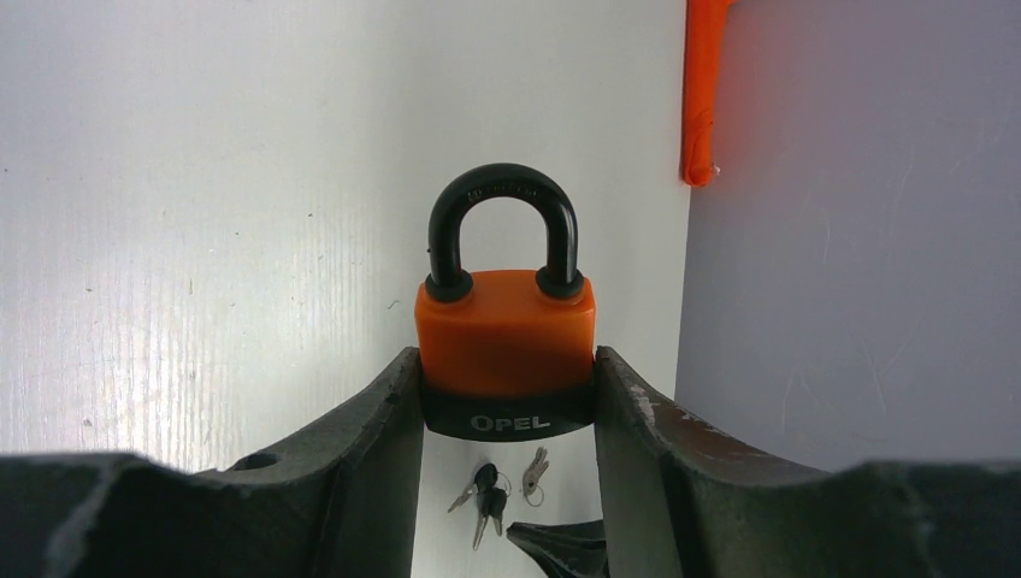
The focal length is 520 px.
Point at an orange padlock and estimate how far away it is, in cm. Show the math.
Pixel: (505, 322)
Edge pixels: (417, 302), (594, 302)
Span in pixels = 594 - 417 = 177 px
Actual span ~ 4.1 cm
Depth = focal length * actual span / span in pixels = 520 * 4.1 / 177 = 12.0 cm
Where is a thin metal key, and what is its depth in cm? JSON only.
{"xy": [483, 482], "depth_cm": 42.9}
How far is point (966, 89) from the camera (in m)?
0.606
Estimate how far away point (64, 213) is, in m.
0.209
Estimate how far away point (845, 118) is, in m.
0.682
